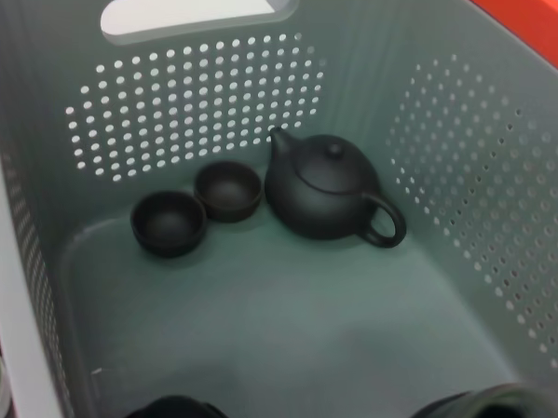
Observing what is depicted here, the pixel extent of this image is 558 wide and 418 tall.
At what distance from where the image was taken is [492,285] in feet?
1.129

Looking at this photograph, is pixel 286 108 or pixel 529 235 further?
pixel 286 108

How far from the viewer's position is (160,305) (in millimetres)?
345

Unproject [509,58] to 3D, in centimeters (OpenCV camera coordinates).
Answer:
(11.5, -7.6, 28.4)

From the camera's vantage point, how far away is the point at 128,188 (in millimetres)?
372

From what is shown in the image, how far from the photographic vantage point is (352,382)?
0.329 metres

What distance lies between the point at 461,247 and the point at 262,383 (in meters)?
0.150

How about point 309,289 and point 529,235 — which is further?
point 309,289

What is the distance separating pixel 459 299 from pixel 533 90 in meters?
0.151

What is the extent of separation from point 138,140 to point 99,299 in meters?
0.099

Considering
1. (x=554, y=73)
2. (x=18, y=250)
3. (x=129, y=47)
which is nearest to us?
(x=18, y=250)

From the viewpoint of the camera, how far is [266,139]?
1.307ft

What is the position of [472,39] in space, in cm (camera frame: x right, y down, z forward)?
(10.3, -9.0, 30.0)

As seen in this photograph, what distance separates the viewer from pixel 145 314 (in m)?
0.341

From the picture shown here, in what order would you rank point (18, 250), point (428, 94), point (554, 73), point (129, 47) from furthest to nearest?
point (428, 94) > point (129, 47) > point (554, 73) > point (18, 250)

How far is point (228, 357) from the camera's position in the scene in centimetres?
33.0

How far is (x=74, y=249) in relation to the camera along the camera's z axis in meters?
0.362

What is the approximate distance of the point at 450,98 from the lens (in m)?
0.327

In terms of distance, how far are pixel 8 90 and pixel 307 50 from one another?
0.573ft

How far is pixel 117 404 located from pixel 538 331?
23.7 cm

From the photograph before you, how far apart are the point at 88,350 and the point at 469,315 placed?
9.24 inches

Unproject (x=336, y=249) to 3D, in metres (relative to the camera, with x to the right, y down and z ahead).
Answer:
(0.040, 0.028, 0.388)

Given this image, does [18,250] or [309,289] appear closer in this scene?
[18,250]
